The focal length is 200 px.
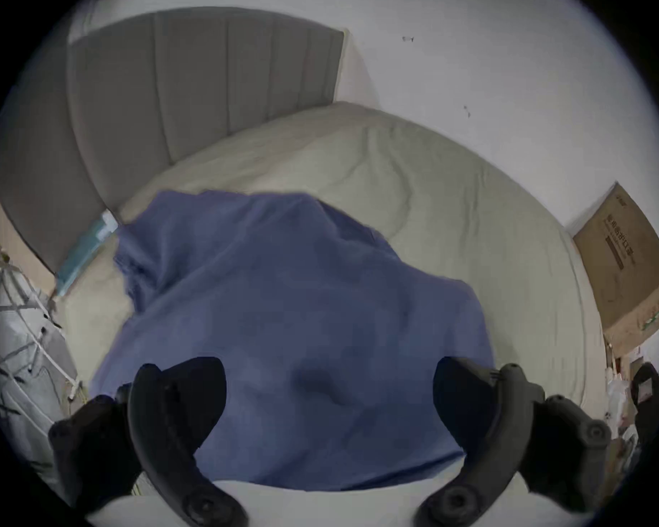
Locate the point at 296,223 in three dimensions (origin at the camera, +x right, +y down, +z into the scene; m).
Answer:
(-0.035, -0.043, 0.212)

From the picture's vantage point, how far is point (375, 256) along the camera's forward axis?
7.98 inches

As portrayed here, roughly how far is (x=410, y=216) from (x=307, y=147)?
9.74 inches

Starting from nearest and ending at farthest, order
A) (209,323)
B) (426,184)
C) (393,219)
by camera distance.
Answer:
1. (209,323)
2. (393,219)
3. (426,184)

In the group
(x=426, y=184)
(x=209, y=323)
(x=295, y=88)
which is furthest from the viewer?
(x=295, y=88)

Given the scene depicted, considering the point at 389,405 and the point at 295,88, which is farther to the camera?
the point at 295,88

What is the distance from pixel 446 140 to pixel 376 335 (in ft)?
2.752

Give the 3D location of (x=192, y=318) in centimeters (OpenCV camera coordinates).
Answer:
(-11.5, 4.6, 14.3)

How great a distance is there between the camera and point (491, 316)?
19.8 cm

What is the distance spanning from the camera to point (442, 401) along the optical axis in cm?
6.9

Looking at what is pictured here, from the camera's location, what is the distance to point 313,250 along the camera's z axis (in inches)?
7.78

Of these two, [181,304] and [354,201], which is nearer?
[181,304]

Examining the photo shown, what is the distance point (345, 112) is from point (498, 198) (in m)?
0.580

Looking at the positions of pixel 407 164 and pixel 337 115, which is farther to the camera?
pixel 337 115

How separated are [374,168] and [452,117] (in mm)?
686

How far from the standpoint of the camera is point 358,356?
0.494 ft

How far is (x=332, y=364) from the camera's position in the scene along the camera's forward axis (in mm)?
144

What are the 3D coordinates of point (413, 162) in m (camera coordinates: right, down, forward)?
(0.188, -0.228, 0.399)

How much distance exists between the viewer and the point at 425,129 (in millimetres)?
661

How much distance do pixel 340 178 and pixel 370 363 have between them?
26.6 cm

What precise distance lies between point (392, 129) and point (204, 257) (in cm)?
65.2

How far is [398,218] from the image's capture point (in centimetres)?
26.9

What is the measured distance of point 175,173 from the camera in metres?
0.278
